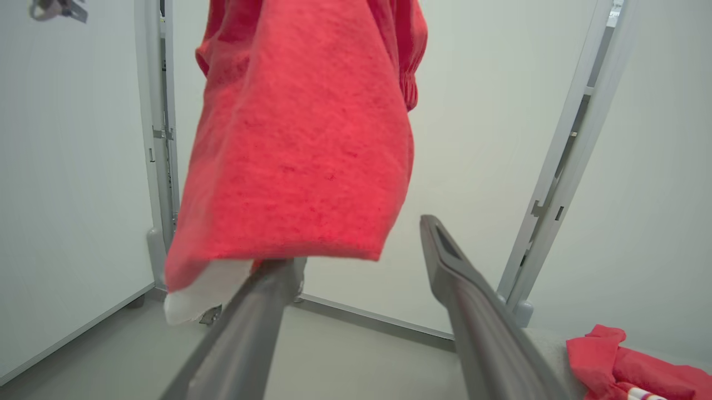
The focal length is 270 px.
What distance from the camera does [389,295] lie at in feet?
2.56

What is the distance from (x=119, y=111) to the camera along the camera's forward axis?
1.928 ft

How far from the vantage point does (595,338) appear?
381 millimetres

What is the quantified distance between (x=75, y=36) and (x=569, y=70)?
970 millimetres

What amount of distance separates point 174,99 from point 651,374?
1.07 m

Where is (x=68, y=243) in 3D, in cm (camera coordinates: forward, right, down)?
(54.2, -59.8, 9.5)

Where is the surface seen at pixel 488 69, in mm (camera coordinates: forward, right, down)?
(578, 287, -278)

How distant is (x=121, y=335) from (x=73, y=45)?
2.278 ft

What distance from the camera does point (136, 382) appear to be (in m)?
0.59

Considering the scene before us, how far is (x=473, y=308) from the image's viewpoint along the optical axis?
68 mm

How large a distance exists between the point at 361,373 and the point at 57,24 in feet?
3.21

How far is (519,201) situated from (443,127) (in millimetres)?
253

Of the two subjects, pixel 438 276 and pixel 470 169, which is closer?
pixel 438 276

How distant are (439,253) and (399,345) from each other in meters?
0.84

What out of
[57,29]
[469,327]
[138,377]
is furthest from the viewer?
[138,377]

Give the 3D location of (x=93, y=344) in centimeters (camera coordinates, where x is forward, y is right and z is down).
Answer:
(65.7, -66.6, 37.2)

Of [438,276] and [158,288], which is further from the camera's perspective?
[158,288]

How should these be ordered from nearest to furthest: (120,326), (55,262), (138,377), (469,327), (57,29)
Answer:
1. (469,327)
2. (57,29)
3. (55,262)
4. (138,377)
5. (120,326)

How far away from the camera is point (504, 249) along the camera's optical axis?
0.68 metres

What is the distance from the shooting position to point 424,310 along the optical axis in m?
0.77

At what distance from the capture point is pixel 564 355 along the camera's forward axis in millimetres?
385

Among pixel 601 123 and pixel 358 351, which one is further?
pixel 358 351

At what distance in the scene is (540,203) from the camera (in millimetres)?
634
